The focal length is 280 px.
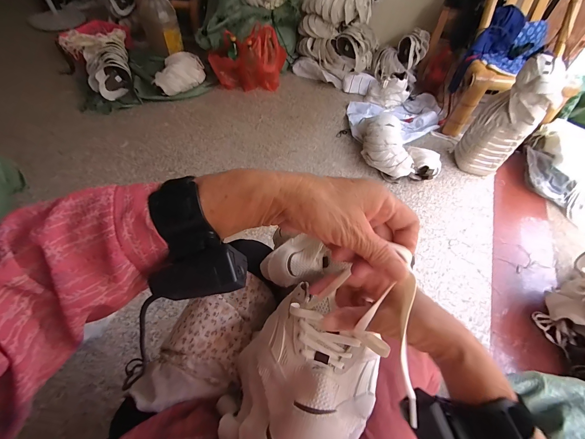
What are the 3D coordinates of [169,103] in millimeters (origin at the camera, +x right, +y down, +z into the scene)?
(-636, -600, 1428)

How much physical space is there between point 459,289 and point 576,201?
0.760m

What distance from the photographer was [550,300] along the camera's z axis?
2.869ft

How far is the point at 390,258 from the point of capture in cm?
21.5

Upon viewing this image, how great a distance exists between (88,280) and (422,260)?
1.008 meters

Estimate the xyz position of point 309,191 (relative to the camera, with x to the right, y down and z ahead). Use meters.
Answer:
(0.012, -0.020, 0.199)

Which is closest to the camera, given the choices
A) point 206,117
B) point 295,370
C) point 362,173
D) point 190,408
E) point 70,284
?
point 70,284

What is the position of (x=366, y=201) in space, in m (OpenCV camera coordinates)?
(0.057, -0.014, 0.213)

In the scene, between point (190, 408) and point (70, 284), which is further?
point (190, 408)

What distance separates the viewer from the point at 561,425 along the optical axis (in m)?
0.579

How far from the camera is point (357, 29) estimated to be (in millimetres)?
1601

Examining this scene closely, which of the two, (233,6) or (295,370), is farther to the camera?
(233,6)

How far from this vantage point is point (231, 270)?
195mm

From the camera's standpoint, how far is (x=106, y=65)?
135.1 centimetres

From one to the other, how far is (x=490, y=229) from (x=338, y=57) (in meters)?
1.260

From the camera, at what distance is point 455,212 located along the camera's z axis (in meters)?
1.133

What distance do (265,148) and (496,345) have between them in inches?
44.36

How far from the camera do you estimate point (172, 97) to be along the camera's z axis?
1.420m

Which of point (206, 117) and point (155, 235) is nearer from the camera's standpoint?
point (155, 235)

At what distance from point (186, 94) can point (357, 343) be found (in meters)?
1.531

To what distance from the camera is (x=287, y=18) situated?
1.590 meters

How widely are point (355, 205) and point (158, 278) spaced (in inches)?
6.21

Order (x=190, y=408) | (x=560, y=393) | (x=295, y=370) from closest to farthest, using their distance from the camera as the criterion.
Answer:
(x=295, y=370)
(x=190, y=408)
(x=560, y=393)
